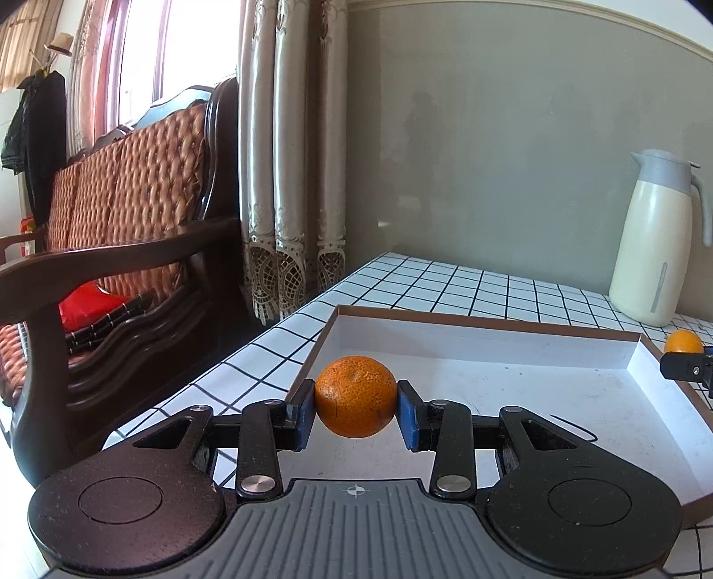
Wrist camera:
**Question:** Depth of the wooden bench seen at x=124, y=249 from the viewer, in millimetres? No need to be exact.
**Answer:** 420

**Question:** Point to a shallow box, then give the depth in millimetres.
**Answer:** x=485, y=332, 293 mm

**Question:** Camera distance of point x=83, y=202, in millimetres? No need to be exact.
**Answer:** 938

